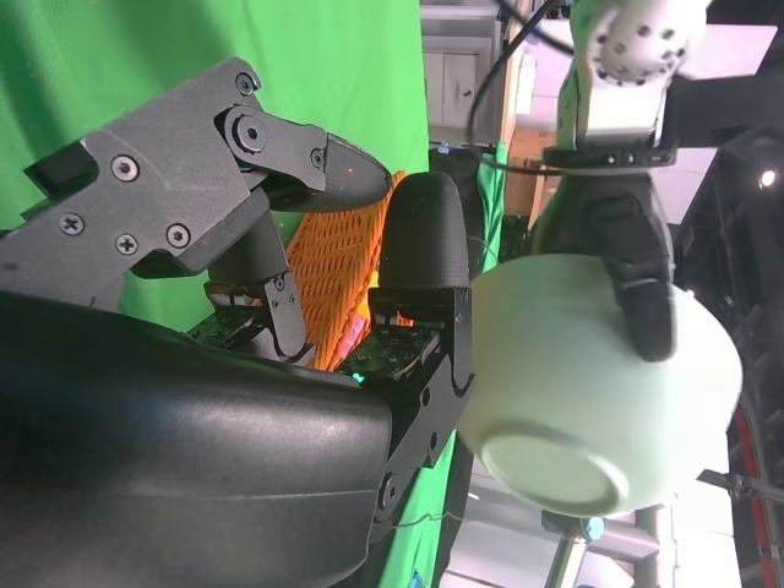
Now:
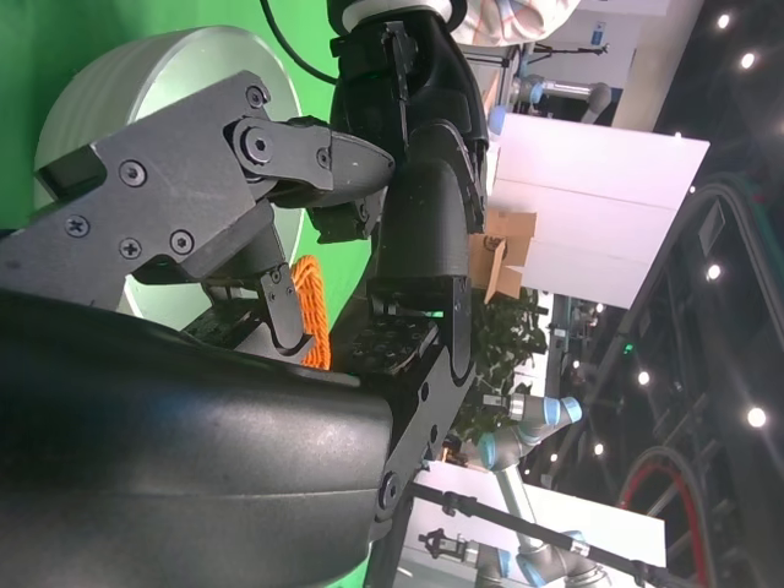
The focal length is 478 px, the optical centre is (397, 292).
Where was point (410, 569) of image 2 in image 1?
[477, 492]
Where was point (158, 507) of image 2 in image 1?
on the gripper
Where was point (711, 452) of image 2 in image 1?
[764, 365]
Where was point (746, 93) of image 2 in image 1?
out of view
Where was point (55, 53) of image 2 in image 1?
out of view
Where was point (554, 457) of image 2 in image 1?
hidden
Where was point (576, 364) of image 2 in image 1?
hidden
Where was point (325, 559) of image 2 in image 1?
on the gripper
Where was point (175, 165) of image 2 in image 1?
moved
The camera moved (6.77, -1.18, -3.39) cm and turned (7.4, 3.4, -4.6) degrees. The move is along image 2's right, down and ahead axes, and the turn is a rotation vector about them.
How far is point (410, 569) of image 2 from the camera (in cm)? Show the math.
Match in image 1: (477, 492)
Lens distortion: small
Without the rotation = (477, 492) rotated by (-7.4, -3.4, 4.6) degrees = (433, 572)
Shift in x = 433 − 410 = 23 px
Pixels from centre = 433 − 397 = 36 px
Depth = (focal length × move right − pixels from centre × move ahead) ÷ shift = (478 × 6.77 − 36 × (-3.39)) ÷ 23 = (3236.06 − (-122.04)) ÷ 23 = 3358.1 ÷ 23 = 146.0 cm
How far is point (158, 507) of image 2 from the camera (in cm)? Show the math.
Match in image 1: it moves with the camera, so can't triangulate
Depth by eye ≈ 6.5 cm
